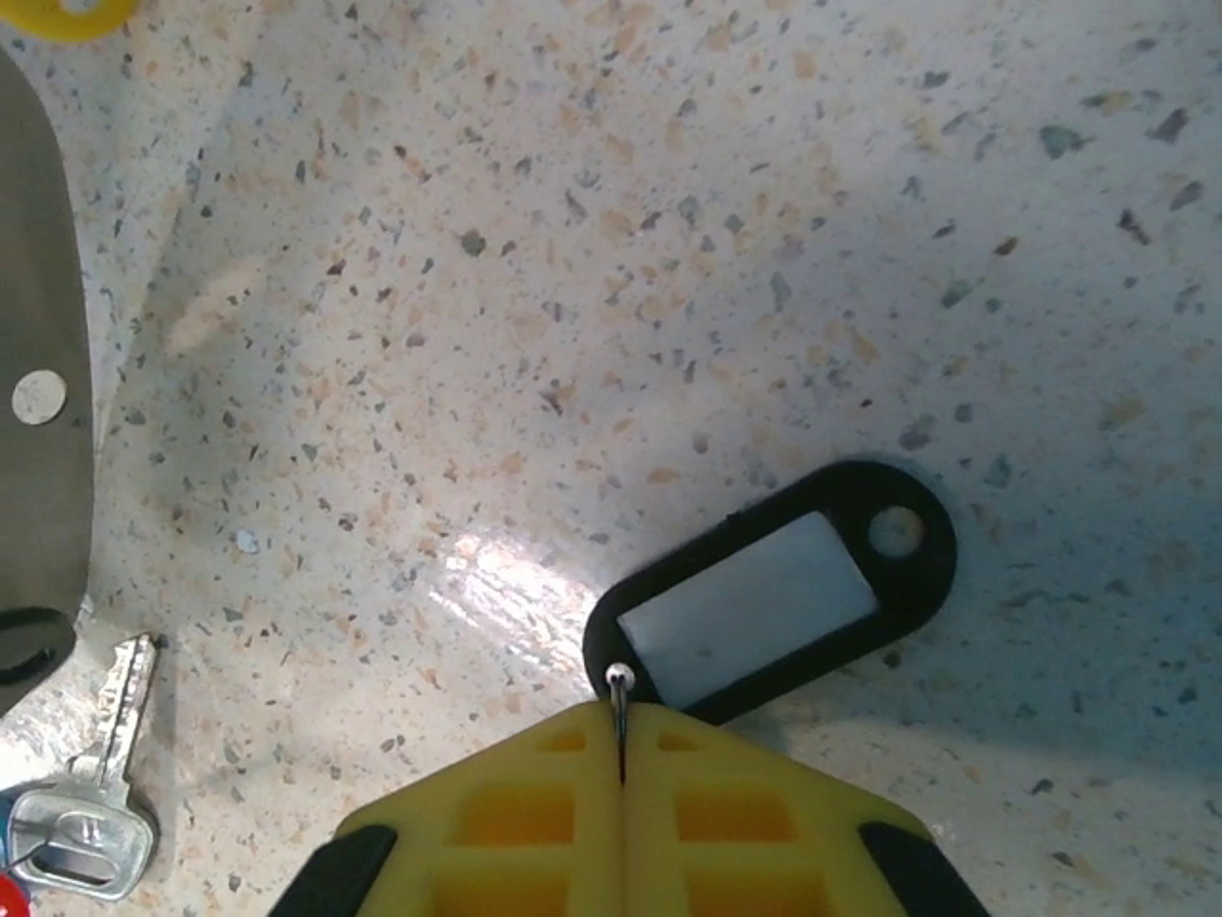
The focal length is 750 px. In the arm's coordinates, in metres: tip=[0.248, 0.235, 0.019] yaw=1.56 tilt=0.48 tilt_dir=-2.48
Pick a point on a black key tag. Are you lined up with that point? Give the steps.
Black key tag: at (764, 602)
Spot straight below the gripper: (644, 715)
Offset right in the image: about 0.016 m
Offset up in the image: about 0.017 m
Image right, in the arm's axes = (cos(yaw), sin(yaw)) = (cos(1.56), sin(1.56)) = (0.011, 1.000)
Image up, in the arm's axes = (-sin(yaw), cos(yaw)) = (-1.000, 0.011)
Move = offset right * image right + offset up * image up = 0.016 * (0.011, 1.000) + 0.017 * (-1.000, 0.011) = (-0.017, 0.016) m
New position = tip + move = (0.248, 0.235) + (-0.017, 0.016) = (0.231, 0.251) m
Distance to move = sqrt((-0.017)^2 + 0.016^2) = 0.023 m
Lined up (within 0.02 m)? 0.023 >= 0.02, so no
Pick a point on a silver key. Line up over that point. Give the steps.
Silver key: at (86, 803)
Spot straight below the gripper: (644, 715)
Offset right in the image: about -0.113 m
Offset up in the image: about -0.032 m
Image right, in the arm's axes = (cos(yaw), sin(yaw)) = (cos(1.56), sin(1.56)) = (0.011, 1.000)
Image up, in the arm's axes = (-sin(yaw), cos(yaw)) = (-1.000, 0.011)
Move = offset right * image right + offset up * image up = -0.113 * (0.011, 1.000) + (-0.032) * (-1.000, 0.011) = (0.031, -0.113) m
New position = tip + move = (0.248, 0.235) + (0.031, -0.113) = (0.279, 0.122) m
Distance to move = sqrt(0.031^2 + (-0.113)^2) = 0.117 m
Lined up to begin with (within 0.02 m)? 0.117 >= 0.02, so no
